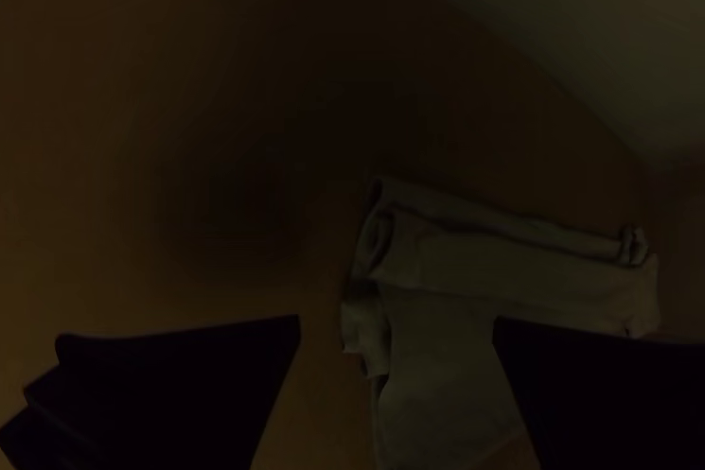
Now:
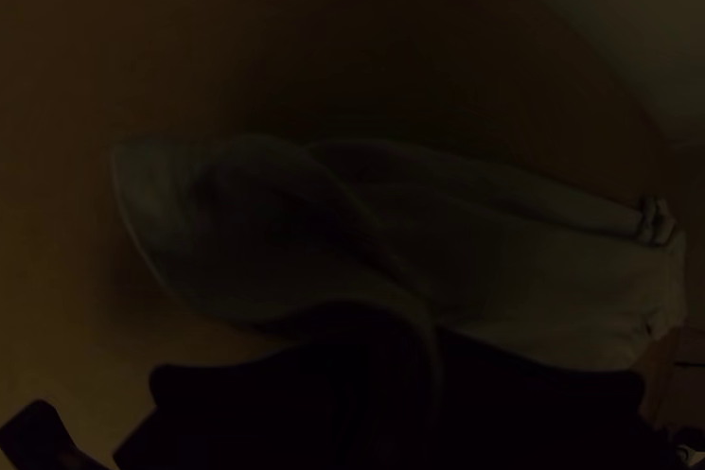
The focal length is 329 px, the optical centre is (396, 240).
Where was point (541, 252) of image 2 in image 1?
[550, 278]
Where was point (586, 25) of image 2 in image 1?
[580, 85]
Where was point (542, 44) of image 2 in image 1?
[549, 119]
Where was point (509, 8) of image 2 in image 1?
[528, 92]
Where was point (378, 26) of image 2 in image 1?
[459, 133]
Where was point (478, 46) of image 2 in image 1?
[512, 137]
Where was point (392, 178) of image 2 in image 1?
[480, 242]
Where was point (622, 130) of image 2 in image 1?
[605, 173]
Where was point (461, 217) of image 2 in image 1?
[510, 261]
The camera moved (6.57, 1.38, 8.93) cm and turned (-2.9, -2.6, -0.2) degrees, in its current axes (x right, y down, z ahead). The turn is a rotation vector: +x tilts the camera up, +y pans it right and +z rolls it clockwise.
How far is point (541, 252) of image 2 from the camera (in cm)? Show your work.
In image 1: (550, 278)
Lens distortion: too large to triangulate
Estimated depth ≈ 16.8 cm
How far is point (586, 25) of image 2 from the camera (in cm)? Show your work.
In image 1: (580, 85)
Lens distortion: too large to triangulate
Estimated depth ≈ 30.5 cm
